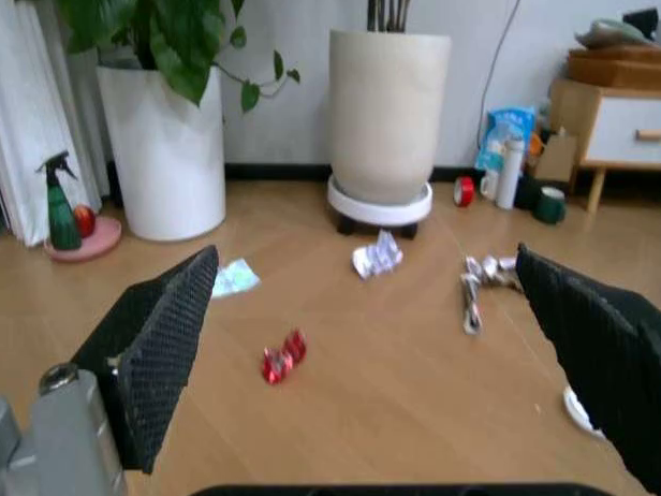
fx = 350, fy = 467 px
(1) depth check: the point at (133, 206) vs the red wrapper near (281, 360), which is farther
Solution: point at (133, 206)
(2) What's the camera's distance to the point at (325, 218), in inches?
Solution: 53.4
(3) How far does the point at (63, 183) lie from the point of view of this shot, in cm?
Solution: 106.1
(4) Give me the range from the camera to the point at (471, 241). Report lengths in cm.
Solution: 125.2
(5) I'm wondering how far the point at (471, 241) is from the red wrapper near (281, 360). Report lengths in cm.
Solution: 83.2
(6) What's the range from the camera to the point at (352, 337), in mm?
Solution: 848
